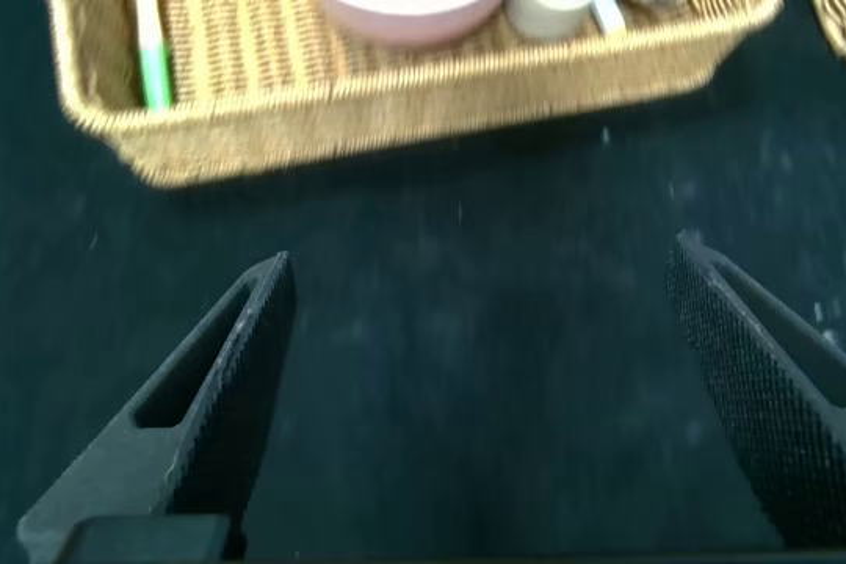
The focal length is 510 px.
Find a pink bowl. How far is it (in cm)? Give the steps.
Pixel: (392, 22)
Opposite edges: (337, 23), (483, 23)
Size in pixels = 483 - 337 = 146 px
Actual size: about 8.4 cm
Depth = focal length * actual size / size in pixels = 510 * 8.4 / 146 = 29.3 cm
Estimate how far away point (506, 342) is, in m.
0.305
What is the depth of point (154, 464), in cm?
7.0
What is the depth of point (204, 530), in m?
0.060
